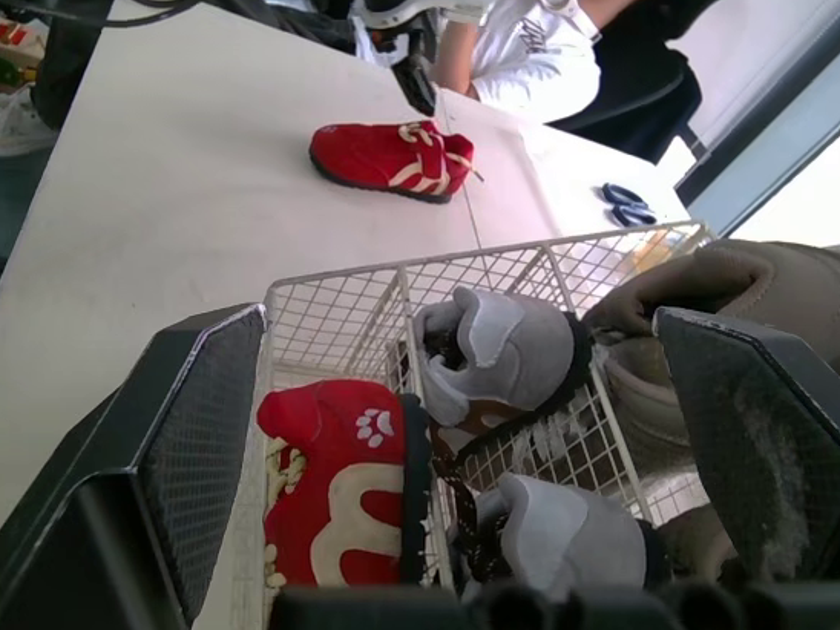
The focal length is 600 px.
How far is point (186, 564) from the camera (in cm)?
7.0
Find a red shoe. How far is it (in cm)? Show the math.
Pixel: (406, 160)
Edge pixels: (313, 139), (471, 170)
Span in pixels = √((471 − 313)² + (170 − 139)²) = 161 px
Actual span ≈ 16.2 cm
Distance = focal length × actual span / span in pixels = 600 × 16.2 / 161 = 60.4 cm
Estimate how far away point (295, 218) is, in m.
0.534
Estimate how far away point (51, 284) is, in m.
0.392
